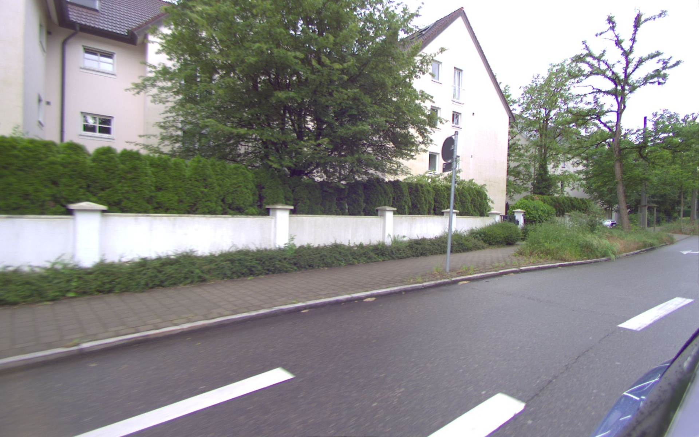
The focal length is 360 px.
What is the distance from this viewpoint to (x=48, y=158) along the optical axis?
20.3ft

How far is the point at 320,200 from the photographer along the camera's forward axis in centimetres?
1023

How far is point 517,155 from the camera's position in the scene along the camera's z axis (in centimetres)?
3454

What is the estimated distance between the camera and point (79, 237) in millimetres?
6113

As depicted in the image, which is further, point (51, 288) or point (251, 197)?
point (251, 197)

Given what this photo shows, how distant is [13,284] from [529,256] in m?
12.1

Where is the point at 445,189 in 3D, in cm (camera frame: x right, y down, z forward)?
(420, -100, 1503)

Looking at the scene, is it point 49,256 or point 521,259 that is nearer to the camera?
point 49,256

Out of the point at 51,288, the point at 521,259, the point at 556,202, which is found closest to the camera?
the point at 51,288

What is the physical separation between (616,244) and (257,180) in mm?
12396

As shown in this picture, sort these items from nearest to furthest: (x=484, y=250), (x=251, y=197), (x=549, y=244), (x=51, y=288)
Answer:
(x=51, y=288) → (x=251, y=197) → (x=549, y=244) → (x=484, y=250)

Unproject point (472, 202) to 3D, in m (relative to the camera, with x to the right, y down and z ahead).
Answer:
(5.62, -0.50, 15.92)

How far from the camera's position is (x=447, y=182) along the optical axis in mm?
15455

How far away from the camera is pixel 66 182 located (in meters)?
6.32

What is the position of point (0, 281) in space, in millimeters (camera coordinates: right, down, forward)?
(-4819, 907, 5052)

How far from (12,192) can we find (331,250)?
6.29m

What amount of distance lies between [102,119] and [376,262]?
53.9 feet

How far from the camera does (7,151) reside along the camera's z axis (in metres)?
5.86

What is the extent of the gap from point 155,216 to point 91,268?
1387mm

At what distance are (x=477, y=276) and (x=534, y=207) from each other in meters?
12.8

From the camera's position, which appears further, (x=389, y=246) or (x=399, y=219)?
(x=399, y=219)

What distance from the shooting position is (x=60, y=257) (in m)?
6.05

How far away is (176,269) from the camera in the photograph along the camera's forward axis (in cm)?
663
